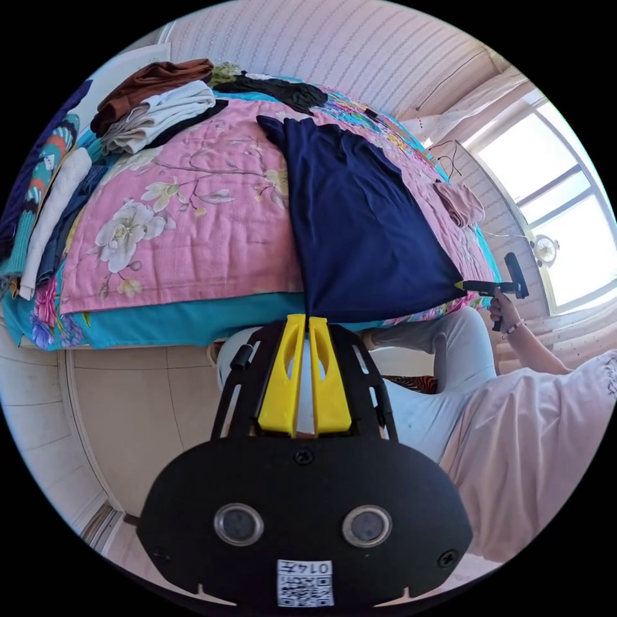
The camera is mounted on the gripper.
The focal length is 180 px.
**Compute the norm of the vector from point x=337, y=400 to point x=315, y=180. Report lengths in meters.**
About 0.40 m.

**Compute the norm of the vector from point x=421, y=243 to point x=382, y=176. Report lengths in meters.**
About 0.25 m.

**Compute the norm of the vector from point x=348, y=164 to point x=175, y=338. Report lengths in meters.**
About 0.57 m.

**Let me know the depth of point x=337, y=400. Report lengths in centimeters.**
About 7 cm.

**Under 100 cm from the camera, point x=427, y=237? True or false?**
True.

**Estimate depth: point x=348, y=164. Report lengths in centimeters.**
About 39 cm.

